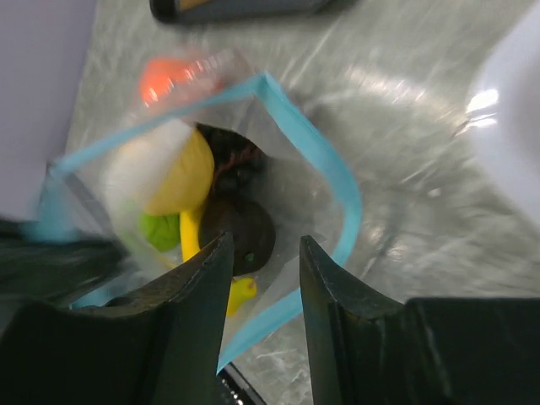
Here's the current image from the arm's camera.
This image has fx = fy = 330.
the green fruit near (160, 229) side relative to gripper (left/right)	left
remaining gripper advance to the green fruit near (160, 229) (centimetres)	10.2
